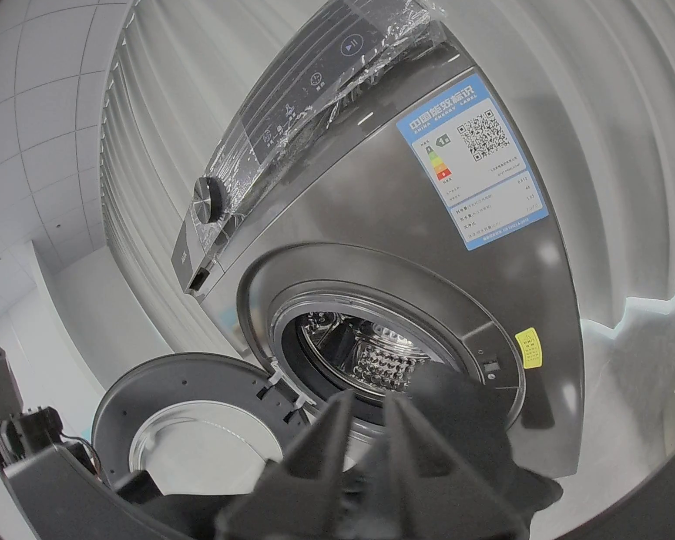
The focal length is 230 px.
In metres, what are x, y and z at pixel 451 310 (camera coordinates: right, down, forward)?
(0.108, 0.039, 0.195)

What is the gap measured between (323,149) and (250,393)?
0.428 meters

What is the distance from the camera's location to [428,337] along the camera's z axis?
22.1 centimetres

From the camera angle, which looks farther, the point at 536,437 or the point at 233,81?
the point at 233,81

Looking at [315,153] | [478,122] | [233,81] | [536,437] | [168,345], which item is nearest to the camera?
[478,122]

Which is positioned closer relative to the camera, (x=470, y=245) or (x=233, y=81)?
(x=470, y=245)

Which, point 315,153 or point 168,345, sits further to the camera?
point 168,345

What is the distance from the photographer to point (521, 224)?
0.128 m

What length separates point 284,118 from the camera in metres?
0.170

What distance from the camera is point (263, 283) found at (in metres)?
0.316

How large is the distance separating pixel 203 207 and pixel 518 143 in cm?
32.8

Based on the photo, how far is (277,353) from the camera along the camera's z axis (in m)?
0.394

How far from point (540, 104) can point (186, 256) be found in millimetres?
505

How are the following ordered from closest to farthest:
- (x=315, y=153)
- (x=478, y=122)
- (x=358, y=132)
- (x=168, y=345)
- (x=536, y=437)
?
(x=478, y=122) → (x=358, y=132) → (x=315, y=153) → (x=536, y=437) → (x=168, y=345)

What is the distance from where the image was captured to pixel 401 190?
0.527 feet

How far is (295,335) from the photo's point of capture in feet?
1.344

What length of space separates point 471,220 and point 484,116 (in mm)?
74

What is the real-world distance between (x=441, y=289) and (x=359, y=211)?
10.0 cm

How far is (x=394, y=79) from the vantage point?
12.3 centimetres

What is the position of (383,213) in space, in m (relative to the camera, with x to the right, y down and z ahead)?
(0.036, -0.046, 0.177)

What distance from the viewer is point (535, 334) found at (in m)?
0.154

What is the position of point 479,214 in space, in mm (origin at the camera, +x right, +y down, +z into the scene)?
(101, -41, 141)

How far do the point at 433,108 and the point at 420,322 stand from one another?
0.635ft
